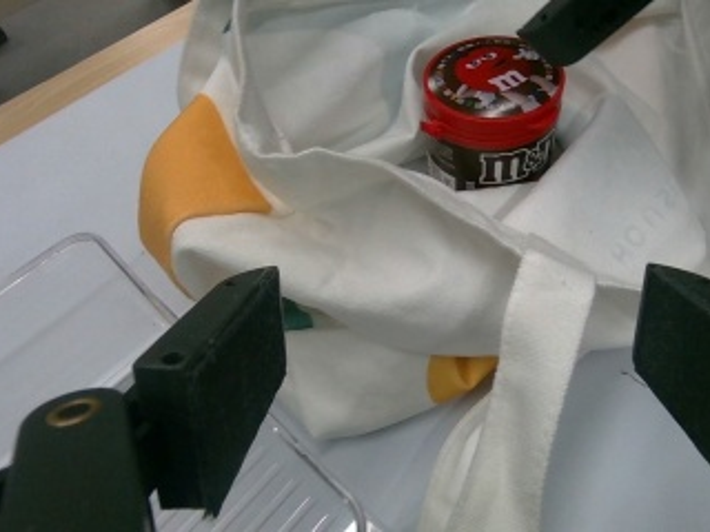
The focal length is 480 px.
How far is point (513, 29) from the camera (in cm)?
27.2
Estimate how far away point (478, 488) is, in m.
0.13
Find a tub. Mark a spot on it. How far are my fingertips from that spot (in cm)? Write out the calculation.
Where the fingertips would meet: at (454, 293), depth ≈ 11.2 cm
Tub: at (491, 109), depth ≈ 20.1 cm
Forward = object depth − fingertip depth = 20.1 − 11.2 = 8.9 cm
Right of the fingertips ≈ 2.4 cm
Down from the fingertips ≈ -7.2 cm
Total distance = √(forward² + right² + down²) = √(8.9² + 2.4² + (-7.2)²) = 11.7 cm
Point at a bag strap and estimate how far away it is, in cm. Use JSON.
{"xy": [518, 366], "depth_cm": 13.7}
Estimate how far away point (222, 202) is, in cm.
16.9
